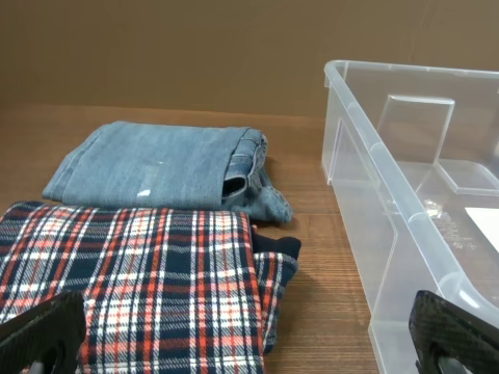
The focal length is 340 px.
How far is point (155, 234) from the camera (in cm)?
28.1
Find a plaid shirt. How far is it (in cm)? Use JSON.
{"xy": [162, 266], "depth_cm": 25.3}
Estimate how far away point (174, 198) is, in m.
0.333
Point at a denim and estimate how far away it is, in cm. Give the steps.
Location: (139, 165)
Endpoints: (64, 158), (266, 175)
Apparent size = sqrt((266 - 64)^2 + (175 - 158)^2) = 203 px
Actual size ≈ 22.8 cm
Distance = focal length * actual size / apparent size = 340 * 22.8 / 203 = 38.2 cm
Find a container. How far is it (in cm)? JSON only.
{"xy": [451, 140], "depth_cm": 47.9}
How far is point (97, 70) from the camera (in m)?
0.570
